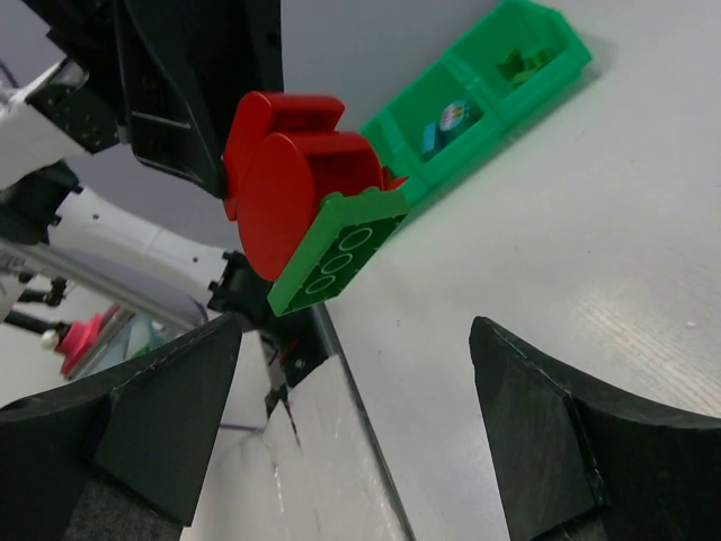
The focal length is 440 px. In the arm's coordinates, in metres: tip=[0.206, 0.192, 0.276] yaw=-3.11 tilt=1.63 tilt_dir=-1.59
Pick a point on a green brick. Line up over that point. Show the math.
Green brick: pixel (338, 255)
Spot straight below the gripper: (613, 508)
Offset right in the image ~ 0.007 m (as if seen from straight overhead; perspective puts the point's pixel left of the landing spot)
Offset up in the image ~ 0.016 m
Image right, in the arm's axes = (cos(yaw), sin(yaw)) = (cos(-3.11), sin(-3.11)) = (-1.000, -0.032)
Image up, in the arm's axes = (-sin(yaw), cos(yaw)) = (0.032, -1.000)
Move = offset right * image right + offset up * image up = 0.007 * (-1.000, -0.032) + 0.016 * (0.032, -1.000) = (-0.006, -0.016) m
Goal = tip + move = (0.206, 0.192) + (-0.006, -0.016) = (0.200, 0.176) m
Distance to move = sqrt((-0.006)**2 + (-0.016)**2) = 0.017 m
Lined up already (within 0.02 m)? 0.017 < 0.02, so yes
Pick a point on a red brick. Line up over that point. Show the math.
Red brick: pixel (295, 186)
Spot straight below the gripper: (613, 508)
Offset right in the image ~ 0.008 m (as if seen from straight overhead; perspective puts the point's pixel left of the landing spot)
Offset up in the image ~ 0.030 m
Image right, in the arm's axes = (cos(yaw), sin(yaw)) = (cos(-3.11), sin(-3.11)) = (-1.000, -0.032)
Image up, in the arm's axes = (-sin(yaw), cos(yaw)) = (0.032, -1.000)
Move = offset right * image right + offset up * image up = 0.008 * (-1.000, -0.032) + 0.030 * (0.032, -1.000) = (-0.007, -0.030) m
Goal = tip + move = (0.206, 0.192) + (-0.007, -0.030) = (0.199, 0.162) m
Distance to move = sqrt((-0.007)**2 + (-0.030)**2) = 0.031 m
Lined up already (within 0.02 m)? 0.031 >= 0.02, so no
